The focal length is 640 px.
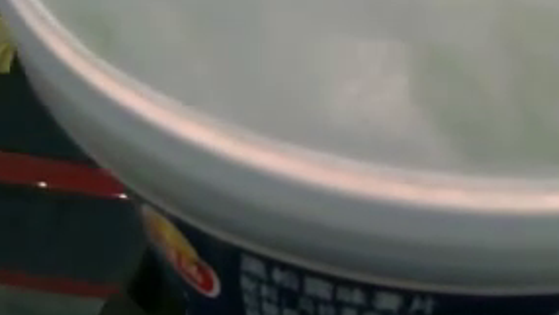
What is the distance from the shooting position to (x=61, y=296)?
1.14 m

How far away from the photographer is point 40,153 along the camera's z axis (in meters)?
0.74

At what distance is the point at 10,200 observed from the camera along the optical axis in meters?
1.12

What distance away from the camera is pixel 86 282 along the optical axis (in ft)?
3.55
